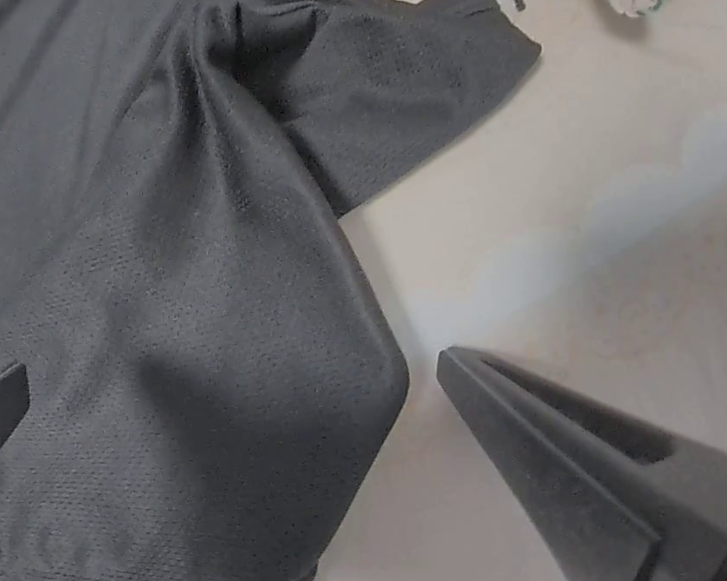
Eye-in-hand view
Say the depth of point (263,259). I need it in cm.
Approximately 11.0 centimetres
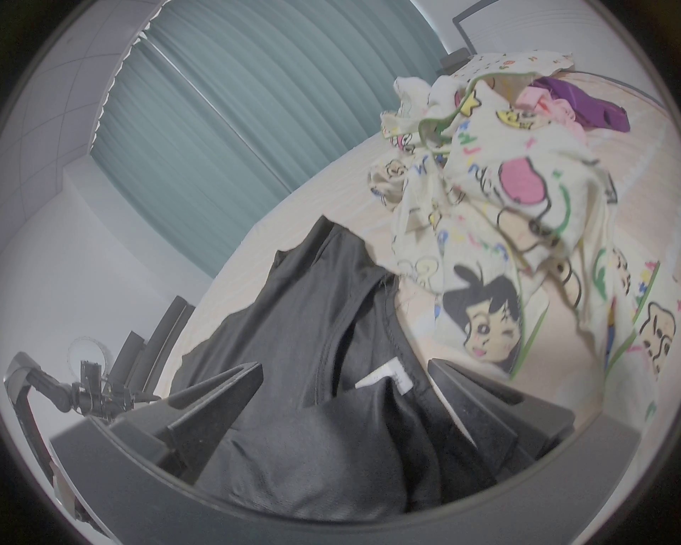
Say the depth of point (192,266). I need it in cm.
Approximately 202.5 centimetres
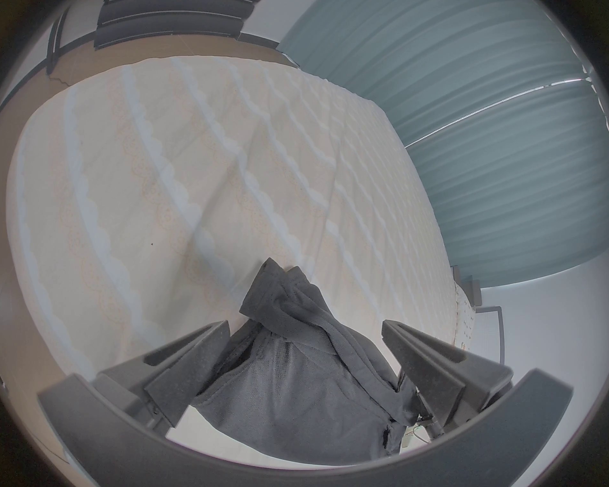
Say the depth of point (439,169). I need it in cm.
Approximately 106.6 centimetres
